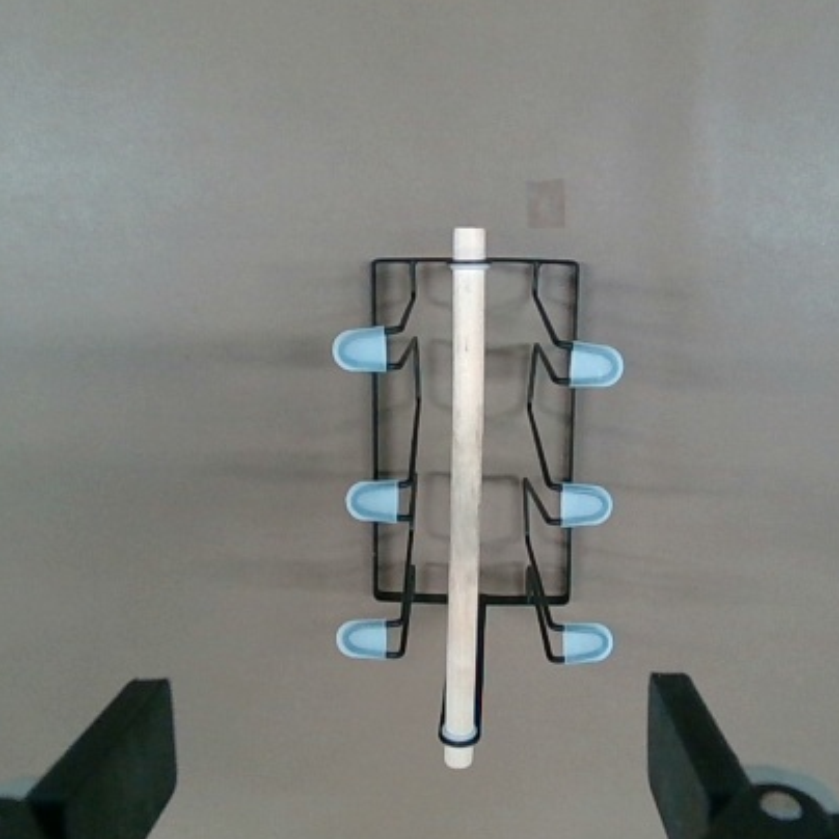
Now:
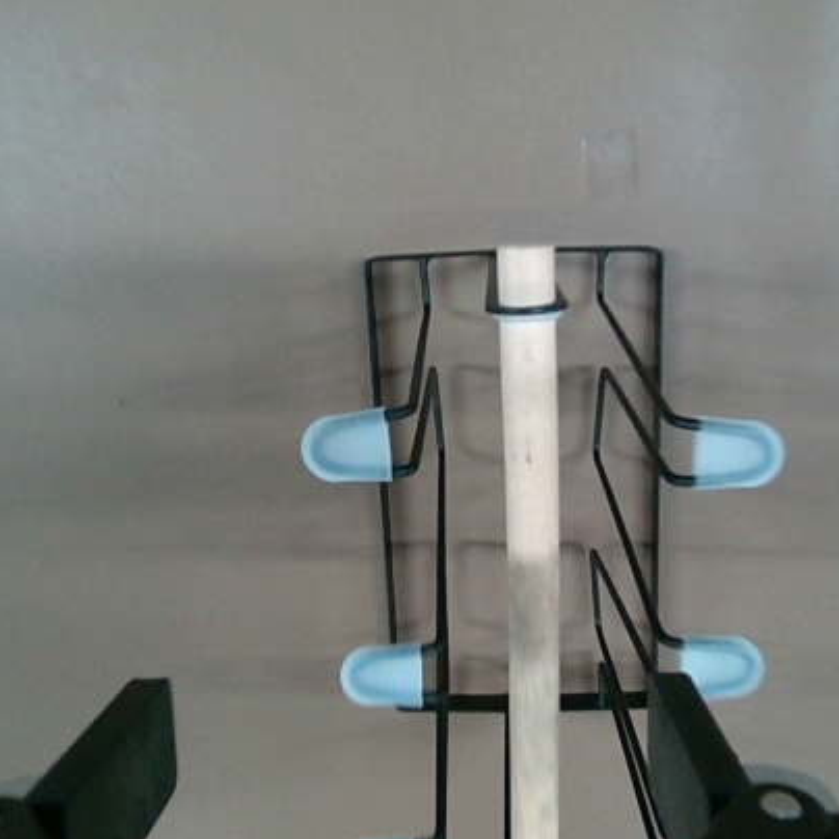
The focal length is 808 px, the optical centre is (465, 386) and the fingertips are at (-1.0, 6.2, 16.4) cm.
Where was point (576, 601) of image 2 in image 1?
[511, 521]
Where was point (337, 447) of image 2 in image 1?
[354, 350]
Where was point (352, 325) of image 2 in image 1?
[359, 307]
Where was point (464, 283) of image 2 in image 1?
[440, 281]
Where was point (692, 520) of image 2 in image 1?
[598, 462]
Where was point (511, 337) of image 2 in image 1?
[458, 276]
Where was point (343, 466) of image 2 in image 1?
[356, 361]
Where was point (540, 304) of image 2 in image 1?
[477, 259]
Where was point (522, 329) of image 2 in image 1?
[464, 276]
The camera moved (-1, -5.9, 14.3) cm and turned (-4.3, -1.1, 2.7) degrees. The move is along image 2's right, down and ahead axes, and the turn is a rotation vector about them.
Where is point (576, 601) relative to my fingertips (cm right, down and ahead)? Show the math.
Same point in image 1: (511, 521)
Lens distortion: small
With the camera's turn undone = (511, 521) rotated by (4.3, 1.1, -2.7) degrees = (531, 457)
Parallax in y = 457 − 601 = -144 px
Pixels from centre = 457 − 386 = 71 px
Depth = (focal length × move down − pixels from centre × move ahead) / parallax = (808 × (-5.9) − 71 × 14.3) / (-144) = (-4767.2 − 1015.3) / (-144) = -5782.5 / (-144) = 40.2 cm
Right of the camera = (x − centre x) × depth / focal length = (576 − 465) × 40.2 / 808 = 5.5 cm
Down from the camera = (y − centre y) × depth / focal length = (601 − 386) × 40.2 / 808 = 10.7 cm
From the fingertips = (right, down, depth) − fingertips = (5.5, 10.7, 40.2) − (-1.0, 6.2, 16.4) = (6.5, 4.5, 23.8) cm
Between the fingers? no
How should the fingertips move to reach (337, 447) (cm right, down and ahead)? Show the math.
Same point in image 1: (354, 350)
Lens distortion: small
With the camera's turn undone = (354, 350) rotated by (4.3, 1.1, -2.7) degrees = (366, 294)
Parallax in y = 294 − 447 = -153 px
Pixels from centre = 294 − 386 = -92 px
Depth = (focal length × move down − pixels from centre × move ahead) / parallax = (808 × (-5.9) − (-92) × 14.3) / (-153) = (-4767.2 − (-1315.6)) / (-153) = -3451.6 / (-153) = 22.6 cm
Right of the camera = (x − centre x) × depth / focal length = (337 − 465) × 22.6 / 808 = -3.6 cm
Down from the camera = (y − centre y) × depth / focal length = (447 − 386) × 22.6 / 808 = 1.7 cm
From the fingertips = (right, down, depth) − fingertips = (-3.6, 1.7, 22.6) − (-1.0, 6.2, 16.4) = (-2.6, -4.5, 6.2) cm
Between the fingers? no
